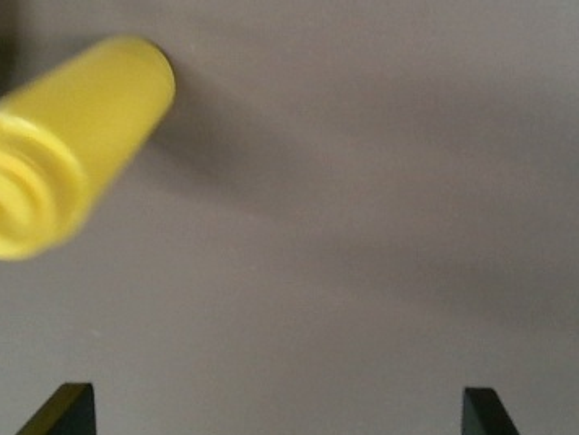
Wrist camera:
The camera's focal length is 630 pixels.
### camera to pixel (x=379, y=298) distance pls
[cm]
39.0 cm.

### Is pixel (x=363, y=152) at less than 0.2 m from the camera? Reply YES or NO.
NO

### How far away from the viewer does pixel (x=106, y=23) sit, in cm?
31.9 cm or so.

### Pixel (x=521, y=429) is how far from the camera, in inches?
Close to 17.2 in.

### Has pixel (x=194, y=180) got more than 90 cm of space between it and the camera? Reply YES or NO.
NO

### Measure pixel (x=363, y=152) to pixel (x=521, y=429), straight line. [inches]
I'd say 9.3 in.

